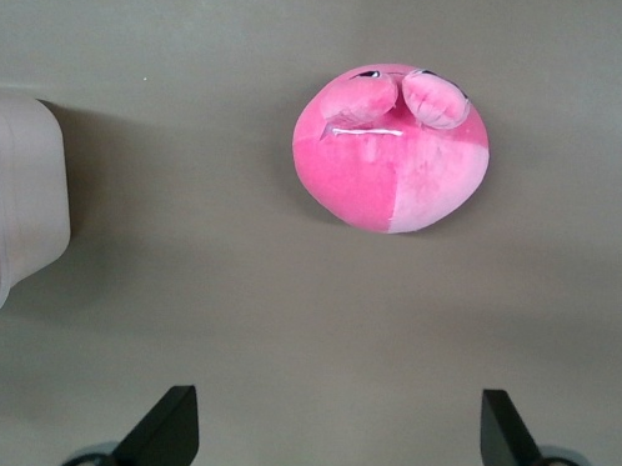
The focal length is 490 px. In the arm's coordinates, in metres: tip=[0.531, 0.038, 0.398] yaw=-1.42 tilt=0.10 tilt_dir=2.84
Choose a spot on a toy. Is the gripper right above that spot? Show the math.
Toy: pixel (392, 149)
Where the gripper would land: (375, 224)
Gap right in the picture: about 0.016 m
Gap up in the picture: about 0.071 m
Picture right, in the arm's axes = (cos(yaw), sin(yaw)) = (cos(-1.42), sin(-1.42)) = (0.150, -0.989)
Picture up, in the arm's axes = (-sin(yaw), cos(yaw)) = (0.989, 0.150)
Move = gap right * picture right + gap up * picture up = 0.016 * (0.150, -0.989) + 0.071 * (0.989, 0.150) = (0.073, -0.005) m
Goal = tip + move = (0.531, 0.038) + (0.073, -0.005) = (0.604, 0.033) m
Length of the move = sqrt(0.073^2 + (-0.005)^2) = 0.073 m
Lined up (within 0.02 m)? 0.073 >= 0.02, so no
